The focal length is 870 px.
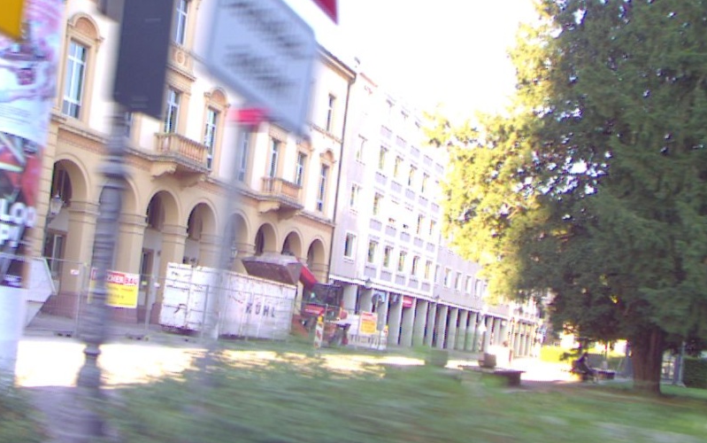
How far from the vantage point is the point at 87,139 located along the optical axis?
33.2m

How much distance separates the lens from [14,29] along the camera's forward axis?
2.76 metres

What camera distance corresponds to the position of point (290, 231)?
163ft

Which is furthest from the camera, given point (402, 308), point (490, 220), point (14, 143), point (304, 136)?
point (402, 308)

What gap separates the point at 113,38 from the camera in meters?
2.76

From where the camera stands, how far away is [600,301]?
84.4ft

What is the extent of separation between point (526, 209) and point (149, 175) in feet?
51.9

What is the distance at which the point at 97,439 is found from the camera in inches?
292

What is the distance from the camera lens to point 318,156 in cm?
236

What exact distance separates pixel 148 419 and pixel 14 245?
106 inches

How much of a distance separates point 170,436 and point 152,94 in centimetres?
553

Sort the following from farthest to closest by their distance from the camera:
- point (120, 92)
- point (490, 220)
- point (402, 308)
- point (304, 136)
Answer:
point (402, 308) > point (490, 220) > point (120, 92) > point (304, 136)

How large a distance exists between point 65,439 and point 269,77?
596 cm

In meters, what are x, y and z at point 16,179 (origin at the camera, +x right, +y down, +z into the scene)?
(-2.80, -0.35, 7.03)

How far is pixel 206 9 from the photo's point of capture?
195 cm

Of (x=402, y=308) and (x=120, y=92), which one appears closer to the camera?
(x=120, y=92)

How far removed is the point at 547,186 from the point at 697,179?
1025 centimetres

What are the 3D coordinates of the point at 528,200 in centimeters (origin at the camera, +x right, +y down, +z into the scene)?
(592, -62, 3147)

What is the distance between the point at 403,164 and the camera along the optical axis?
63.4 metres

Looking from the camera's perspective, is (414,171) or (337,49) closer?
(337,49)

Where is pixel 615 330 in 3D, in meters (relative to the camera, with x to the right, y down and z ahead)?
(7.51, 3.12, 26.45)

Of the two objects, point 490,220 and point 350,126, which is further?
point 490,220

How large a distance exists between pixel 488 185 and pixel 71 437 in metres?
23.1
